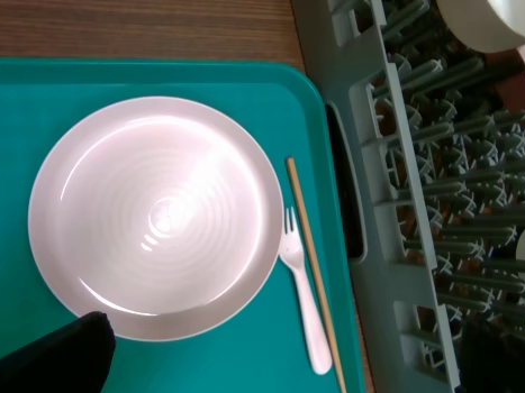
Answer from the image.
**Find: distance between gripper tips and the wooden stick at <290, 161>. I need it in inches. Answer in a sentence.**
The wooden stick at <290, 161> is located 10 in from the end effector's fingertips.

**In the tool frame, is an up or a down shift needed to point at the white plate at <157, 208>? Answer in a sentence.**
For pointing at the white plate at <157, 208>, the required vertical shift in the gripper's own frame is down.

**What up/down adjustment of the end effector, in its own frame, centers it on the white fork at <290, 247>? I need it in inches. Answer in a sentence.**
The gripper's vertical error to the white fork at <290, 247>, expressed in its own frame, is 4 in down.

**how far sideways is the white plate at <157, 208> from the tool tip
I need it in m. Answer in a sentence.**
The left/right gap between the gripper fingers and the white plate at <157, 208> measures 0.10 m to the left.

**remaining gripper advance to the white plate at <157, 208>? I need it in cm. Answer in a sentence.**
Projected onto the approach axis, the distance from the fingertips to the white plate at <157, 208> comes to 19 cm.

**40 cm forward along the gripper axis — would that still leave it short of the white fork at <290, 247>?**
no

